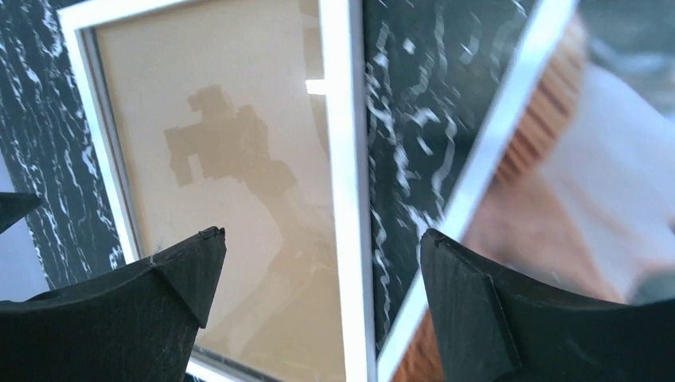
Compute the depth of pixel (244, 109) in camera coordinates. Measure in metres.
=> 0.304 metres.
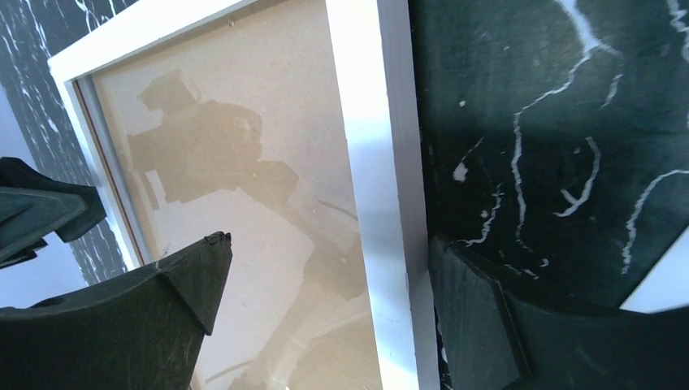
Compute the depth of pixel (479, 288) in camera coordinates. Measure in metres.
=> 0.093 metres.
